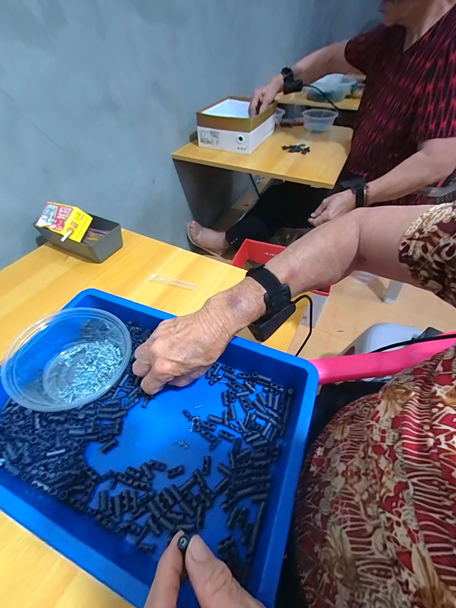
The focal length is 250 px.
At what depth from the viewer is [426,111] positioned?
0.62 m

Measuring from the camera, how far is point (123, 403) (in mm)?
339

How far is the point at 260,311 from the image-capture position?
0.30 m

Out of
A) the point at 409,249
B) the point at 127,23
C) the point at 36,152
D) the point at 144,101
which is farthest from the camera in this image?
the point at 144,101

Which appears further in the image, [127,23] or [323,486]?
[127,23]

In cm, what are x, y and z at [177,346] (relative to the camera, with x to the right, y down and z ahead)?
(-5.8, 4.9, 28.9)

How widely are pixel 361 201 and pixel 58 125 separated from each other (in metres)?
0.80

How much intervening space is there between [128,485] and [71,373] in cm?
16.7

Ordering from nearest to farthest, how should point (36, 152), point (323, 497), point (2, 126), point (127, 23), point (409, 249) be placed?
point (409, 249)
point (323, 497)
point (2, 126)
point (36, 152)
point (127, 23)

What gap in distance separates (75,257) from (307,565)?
632 millimetres

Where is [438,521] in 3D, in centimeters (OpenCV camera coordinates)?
(15.4, 15.9, 18.5)

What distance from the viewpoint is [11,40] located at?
44.5 cm

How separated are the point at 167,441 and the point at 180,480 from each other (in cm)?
4.5

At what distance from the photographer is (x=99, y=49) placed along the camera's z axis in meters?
0.58

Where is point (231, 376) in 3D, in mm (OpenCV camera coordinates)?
(5, 103, 360)

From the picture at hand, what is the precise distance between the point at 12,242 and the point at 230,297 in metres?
0.56

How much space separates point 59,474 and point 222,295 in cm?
27.0

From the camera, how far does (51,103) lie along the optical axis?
532 mm

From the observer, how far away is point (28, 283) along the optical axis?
51.6 centimetres

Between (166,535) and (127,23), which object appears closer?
(166,535)

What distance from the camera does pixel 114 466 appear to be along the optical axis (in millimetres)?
291

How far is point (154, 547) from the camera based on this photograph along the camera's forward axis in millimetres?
242

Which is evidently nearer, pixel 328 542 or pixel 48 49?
pixel 328 542
